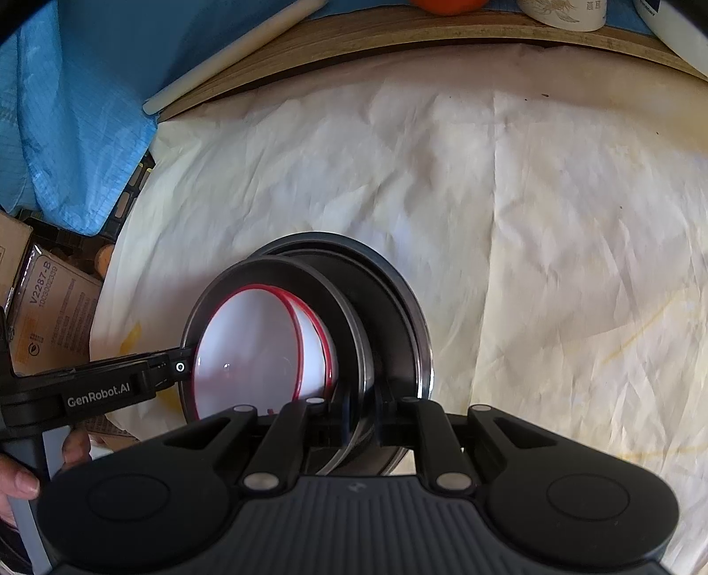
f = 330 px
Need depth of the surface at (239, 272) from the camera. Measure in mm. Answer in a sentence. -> Measured from the camera, the surface at (239, 272) is 165 millimetres away.
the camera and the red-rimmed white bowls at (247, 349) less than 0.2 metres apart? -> Yes
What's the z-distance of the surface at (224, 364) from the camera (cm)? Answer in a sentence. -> From the lens, the surface at (224, 364) is about 15.5 centimetres away.
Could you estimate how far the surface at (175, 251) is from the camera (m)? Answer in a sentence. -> The distance between the lens and the surface at (175, 251) is 0.296 metres.
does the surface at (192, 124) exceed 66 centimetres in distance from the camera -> No
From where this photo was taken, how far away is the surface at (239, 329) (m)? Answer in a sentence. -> The surface at (239, 329) sits 0.154 metres from the camera.
